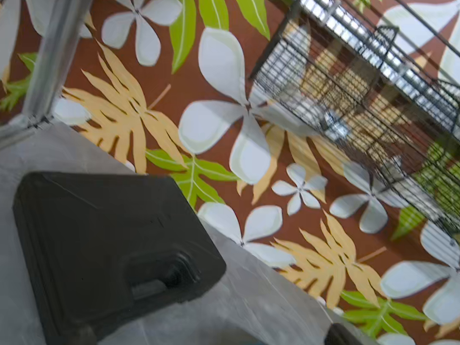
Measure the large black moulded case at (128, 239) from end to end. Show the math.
Physical span ≈ 22.8 cm
Endpoints: (26, 266), (200, 221)
Apparent span = √((200 - 26)² + (266 - 221)²) = 180 px
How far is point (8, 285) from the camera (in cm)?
29.6
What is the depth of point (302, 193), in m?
0.54
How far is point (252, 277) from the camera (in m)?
0.53
